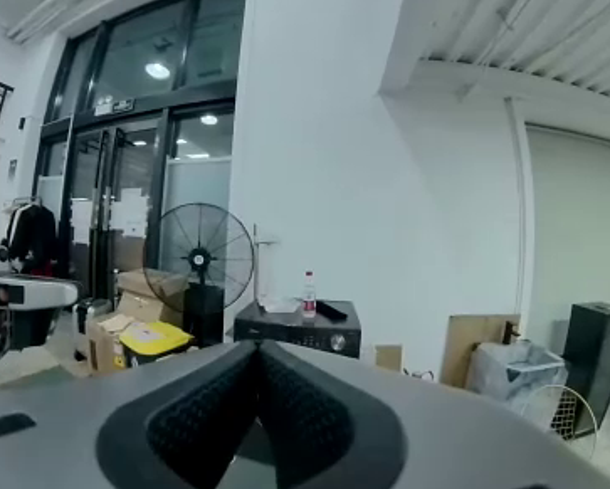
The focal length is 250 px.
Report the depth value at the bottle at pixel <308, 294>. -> Approximately 123.8 centimetres.
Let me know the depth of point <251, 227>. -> Approximately 189.4 centimetres.
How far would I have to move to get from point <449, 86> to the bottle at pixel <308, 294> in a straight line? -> Approximately 186.2 centimetres.
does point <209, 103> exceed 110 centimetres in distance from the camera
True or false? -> True.
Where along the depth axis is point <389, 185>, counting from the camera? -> Approximately 178.3 centimetres.
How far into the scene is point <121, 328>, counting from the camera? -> Approximately 144.5 centimetres.
